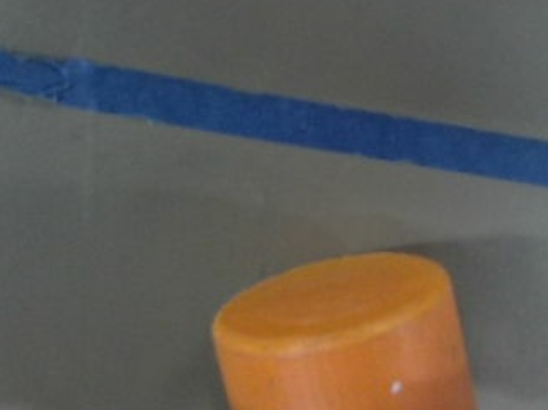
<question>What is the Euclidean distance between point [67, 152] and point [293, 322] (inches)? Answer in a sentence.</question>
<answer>They're about 2.4 inches apart.</answer>
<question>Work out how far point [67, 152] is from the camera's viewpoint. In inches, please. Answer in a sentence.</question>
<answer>That's 6.5 inches.</answer>
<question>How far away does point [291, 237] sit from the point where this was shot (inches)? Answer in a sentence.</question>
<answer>The camera is 6.7 inches from point [291, 237].</answer>
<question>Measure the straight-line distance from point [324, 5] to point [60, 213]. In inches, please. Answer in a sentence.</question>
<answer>I'd say 2.8 inches.</answer>
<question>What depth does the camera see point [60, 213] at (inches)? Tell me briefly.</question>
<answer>About 6.5 inches from the camera.</answer>
